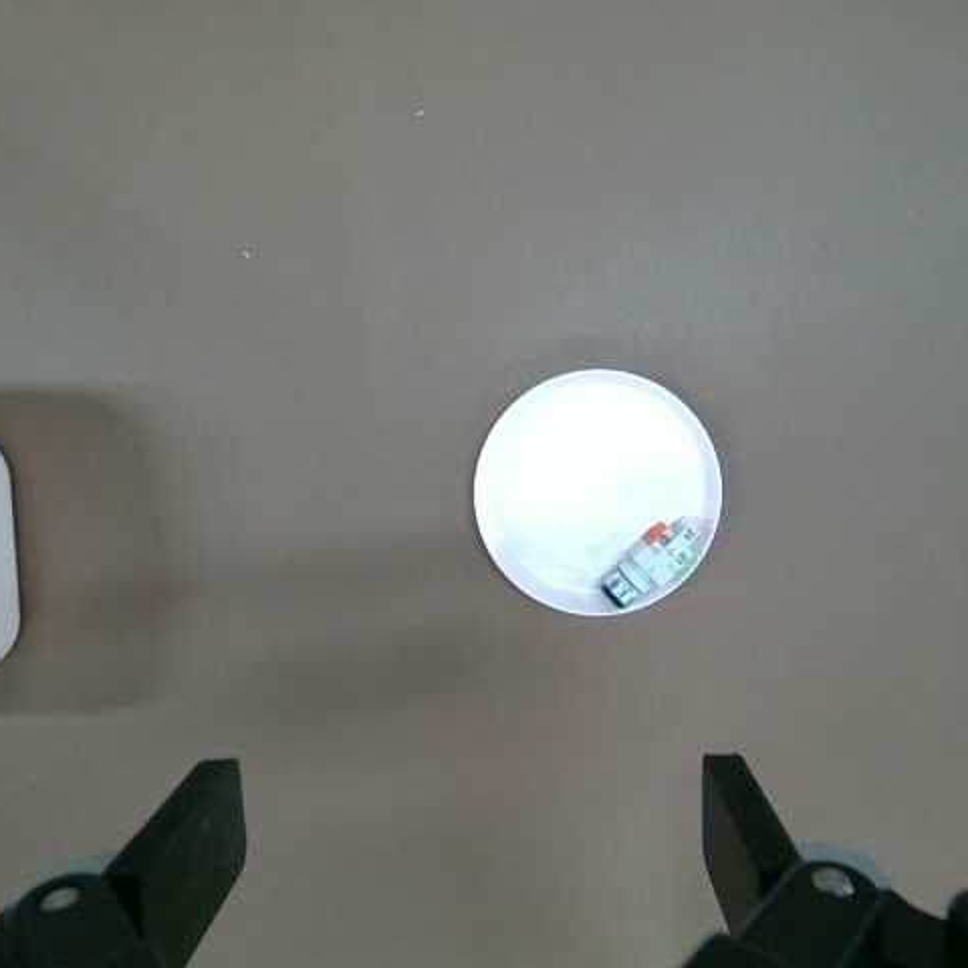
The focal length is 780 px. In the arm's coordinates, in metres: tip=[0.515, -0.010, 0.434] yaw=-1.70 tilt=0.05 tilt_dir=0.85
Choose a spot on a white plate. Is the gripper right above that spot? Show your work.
White plate: pixel (597, 454)
Going straight down, the gripper lands at: (530, 516)
Error right in the picture ≈ 0.051 m
Error up in the picture ≈ 0.047 m
Picture right, in the arm's axes = (cos(yaw), sin(yaw)) = (cos(-1.70), sin(-1.70)) = (-0.129, -0.992)
Picture up, in the arm's axes = (-sin(yaw), cos(yaw)) = (0.992, -0.129)
Move = error right * picture right + error up * picture up = 0.051 * (-0.129, -0.992) + 0.047 * (0.992, -0.129) = (0.040, -0.057) m
New position = tip + move = (0.515, -0.010) + (0.040, -0.057) = (0.555, -0.067) m
Length of the move = sqrt(0.040^2 + (-0.057)^2) = 0.070 m
Lined up (within 0.02 m)? 0.070 >= 0.02, so no
